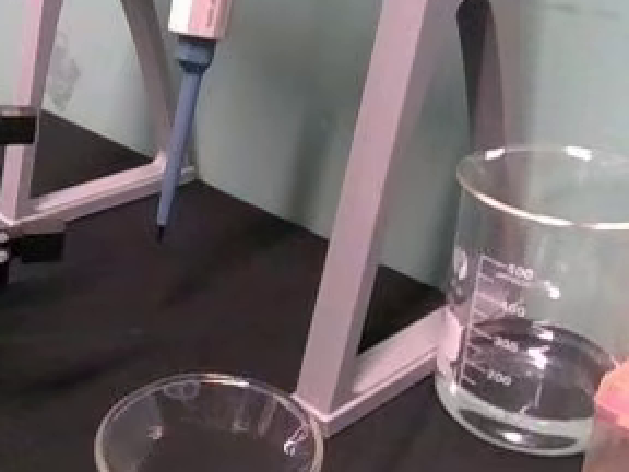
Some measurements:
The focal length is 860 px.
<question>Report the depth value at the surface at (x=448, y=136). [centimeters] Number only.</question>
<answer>50.0</answer>
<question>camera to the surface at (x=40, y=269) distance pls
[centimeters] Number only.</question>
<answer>52.5</answer>
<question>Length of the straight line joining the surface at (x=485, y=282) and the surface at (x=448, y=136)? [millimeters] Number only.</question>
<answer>142</answer>
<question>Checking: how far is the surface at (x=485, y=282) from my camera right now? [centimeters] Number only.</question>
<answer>38.0</answer>
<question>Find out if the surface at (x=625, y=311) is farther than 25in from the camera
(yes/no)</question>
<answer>no</answer>
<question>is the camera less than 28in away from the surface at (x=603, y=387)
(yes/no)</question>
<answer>yes</answer>
